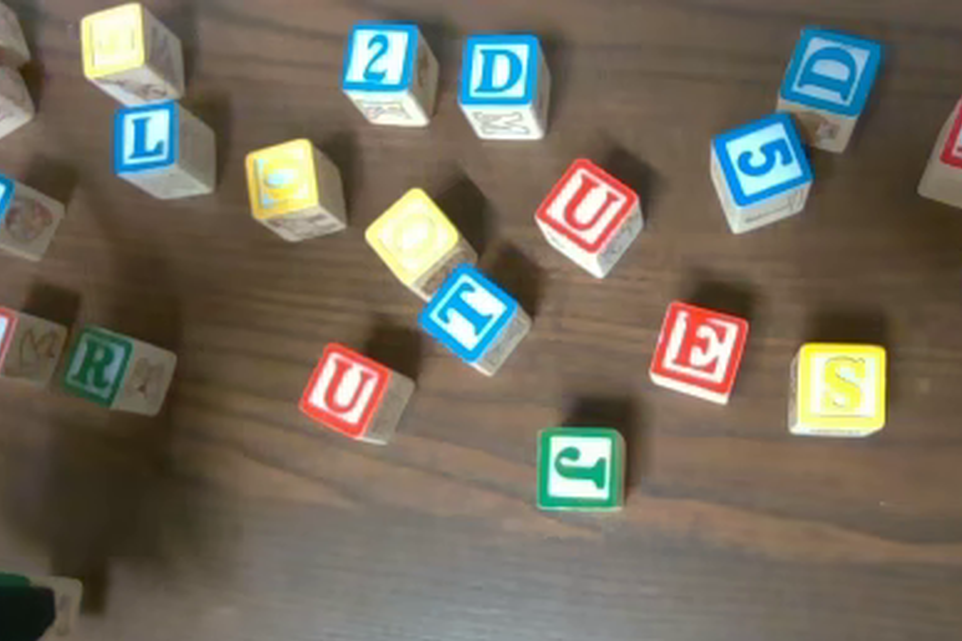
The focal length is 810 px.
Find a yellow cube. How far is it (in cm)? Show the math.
Pixel: (841, 371)
Opposite edges: (836, 436), (841, 344)
Size in pixels = sqrt((841 - 836)**2 + (436 - 344)**2) = 92 px
Real size ~ 3.3 cm
Distance from the camera = focal length * real size / size in pixels = 810 * 3.3 / 92 = 29.1 cm
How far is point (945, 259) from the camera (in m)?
0.314
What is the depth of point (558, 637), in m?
0.328
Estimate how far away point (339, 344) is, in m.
0.356
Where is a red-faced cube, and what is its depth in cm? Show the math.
Pixel: (697, 359)
Opposite edges: (687, 394), (710, 312)
Size in pixels = sqrt((710 - 687)**2 + (394 - 312)**2) = 85 px
Real size ~ 3.1 cm
Distance from the camera = focal length * real size / size in pixels = 810 * 3.1 / 85 = 29.5 cm
